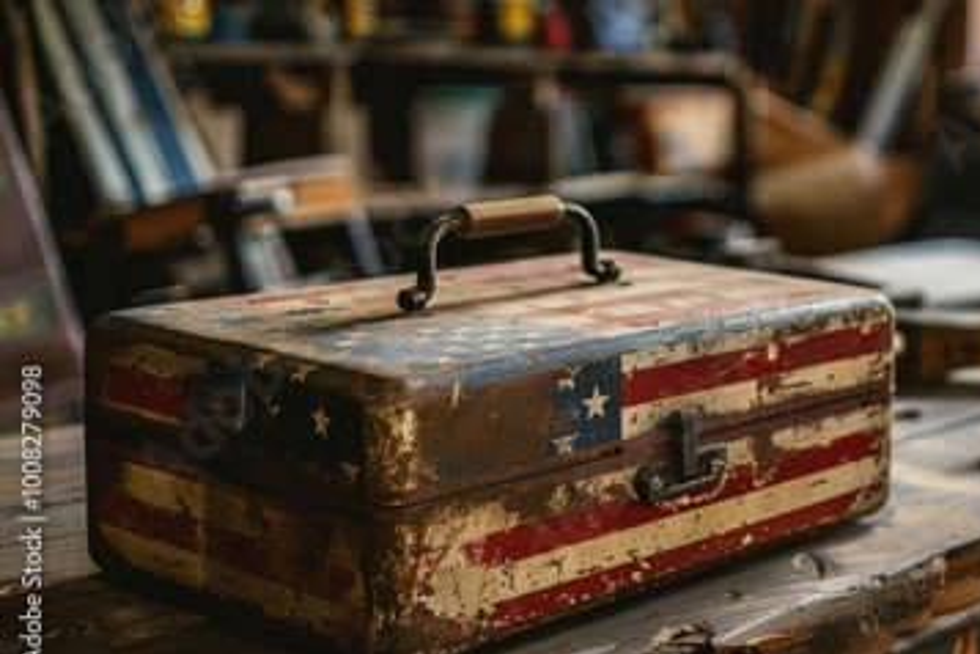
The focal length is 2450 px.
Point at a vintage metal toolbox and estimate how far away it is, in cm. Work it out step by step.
Pixel: (481, 438)
Edges: (91, 476), (888, 394)
Span in pixels = sqrt((888 - 91)^2 + (476 - 394)^2) = 801 px
Actual span ≈ 41.6 cm
Depth = focal length * actual span / span in pixels = 2450 * 41.6 / 801 = 127.2 cm
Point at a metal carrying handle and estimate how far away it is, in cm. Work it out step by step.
Pixel: (500, 226)
Edges: (426, 251), (594, 221)
Span in pixels = sqrt((594 - 426)^2 + (251 - 221)^2) = 171 px
Actual span ≈ 9.4 cm
Depth = focal length * actual span / span in pixels = 2450 * 9.4 / 171 = 134.7 cm
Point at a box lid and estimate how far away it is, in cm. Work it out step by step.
Pixel: (479, 369)
Edges: (94, 397), (890, 342)
Span in pixels = sqrt((890 - 94)^2 + (397 - 342)^2) = 798 px
Actual span ≈ 41.5 cm
Depth = focal length * actual span / span in pixels = 2450 * 41.5 / 798 = 127.4 cm
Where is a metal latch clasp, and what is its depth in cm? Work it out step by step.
Pixel: (682, 465)
Edges: (649, 501), (698, 410)
Span in pixels = sqrt((698 - 649)^2 + (501 - 410)^2) = 103 px
Actual span ≈ 5.6 cm
Depth = focal length * actual span / span in pixels = 2450 * 5.6 / 103 = 133.2 cm
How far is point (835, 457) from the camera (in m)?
1.429
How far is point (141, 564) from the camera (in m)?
1.304
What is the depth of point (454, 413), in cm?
119.7
